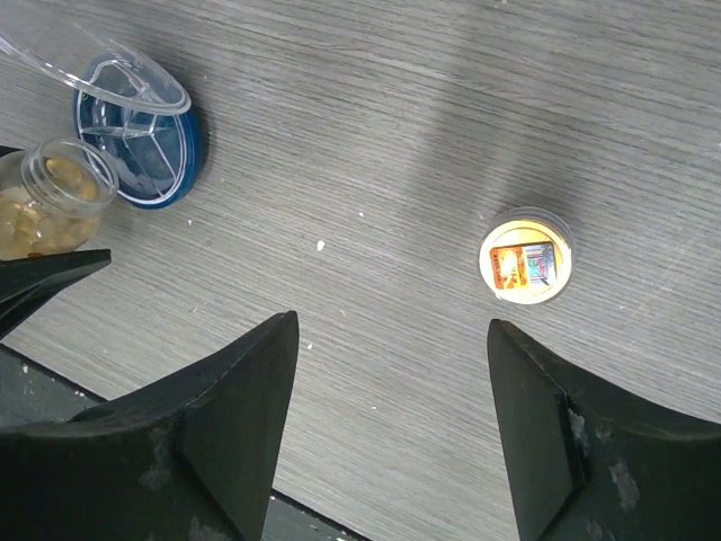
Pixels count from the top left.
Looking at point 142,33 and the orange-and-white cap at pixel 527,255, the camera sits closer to the orange-and-white cap at pixel 527,255.
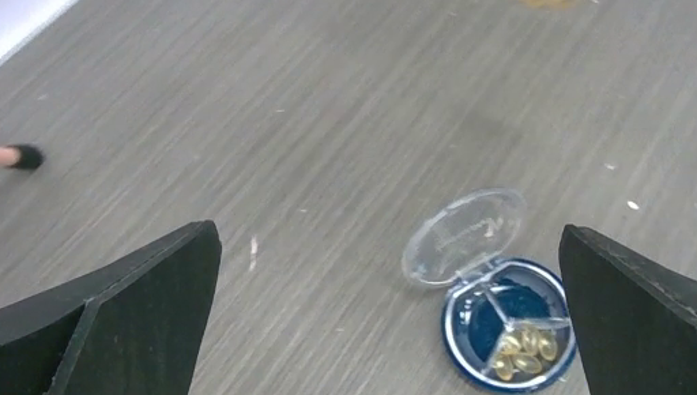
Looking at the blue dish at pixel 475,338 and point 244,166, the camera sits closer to the blue dish at pixel 475,338.
